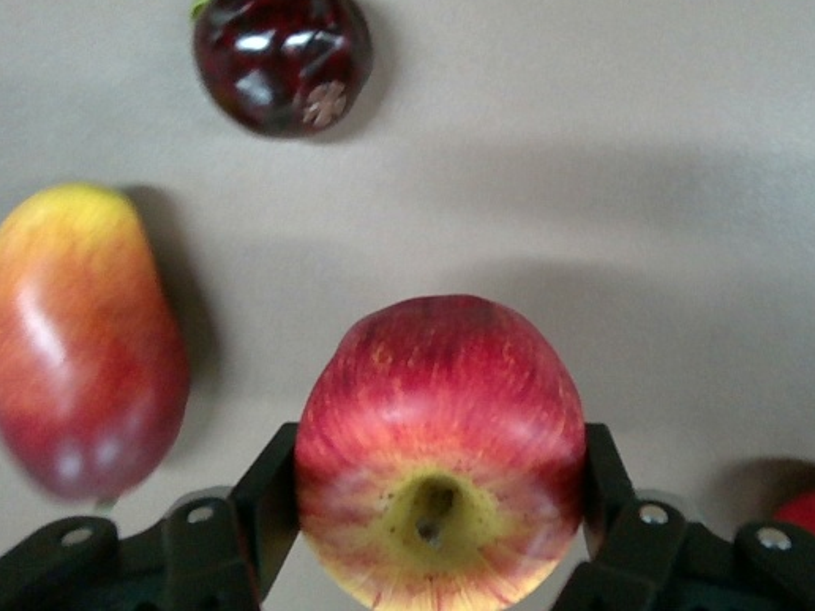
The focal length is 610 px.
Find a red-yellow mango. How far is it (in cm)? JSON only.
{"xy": [79, 340], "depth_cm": 20.8}
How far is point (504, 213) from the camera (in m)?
0.256
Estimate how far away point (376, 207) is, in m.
0.255
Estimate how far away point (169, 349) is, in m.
0.229
